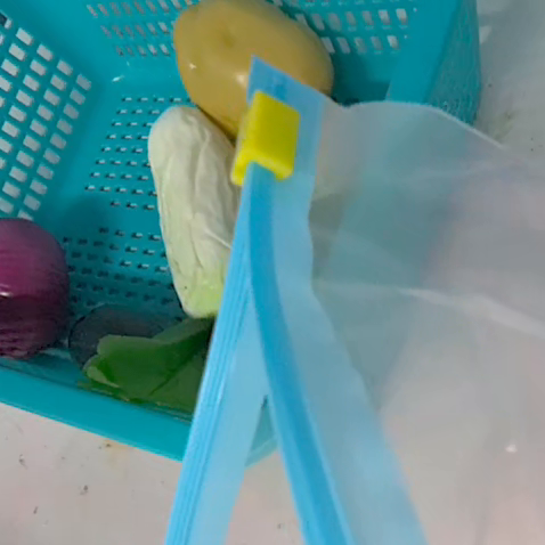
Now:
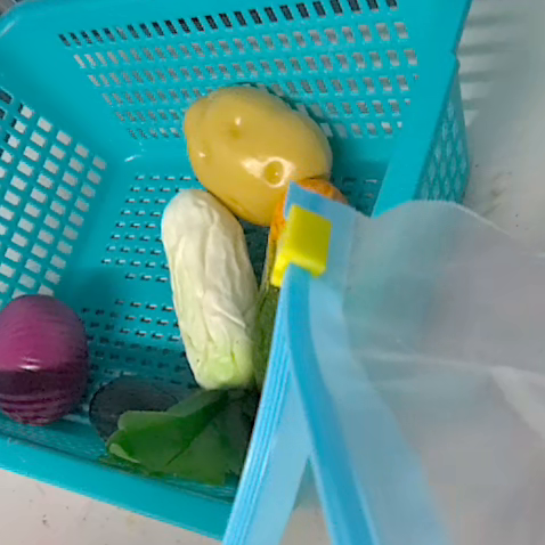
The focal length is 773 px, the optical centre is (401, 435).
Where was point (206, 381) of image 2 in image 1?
[195, 310]
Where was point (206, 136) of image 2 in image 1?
[197, 46]
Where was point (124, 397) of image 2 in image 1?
[106, 325]
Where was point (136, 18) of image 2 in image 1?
out of view
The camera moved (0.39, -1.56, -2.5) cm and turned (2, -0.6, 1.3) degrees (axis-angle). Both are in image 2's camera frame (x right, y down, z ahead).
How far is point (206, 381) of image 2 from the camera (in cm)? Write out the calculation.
In image 1: (195, 310)
Lens distortion: small, but non-square pixels can throw off triangulation
Depth ≈ 41.6 cm
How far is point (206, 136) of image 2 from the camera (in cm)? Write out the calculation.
In image 1: (197, 46)
Lens distortion: small, but non-square pixels can throw off triangulation
Depth ≈ 43.8 cm
